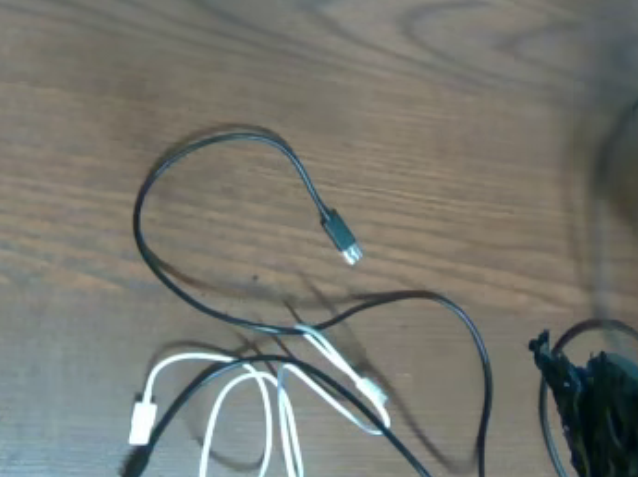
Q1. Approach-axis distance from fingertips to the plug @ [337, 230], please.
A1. Roughly 33.4 centimeters

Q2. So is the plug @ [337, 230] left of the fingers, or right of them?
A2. Right

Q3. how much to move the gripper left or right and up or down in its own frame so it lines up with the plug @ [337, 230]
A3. 4.3 centimeters right; 17.1 centimeters down

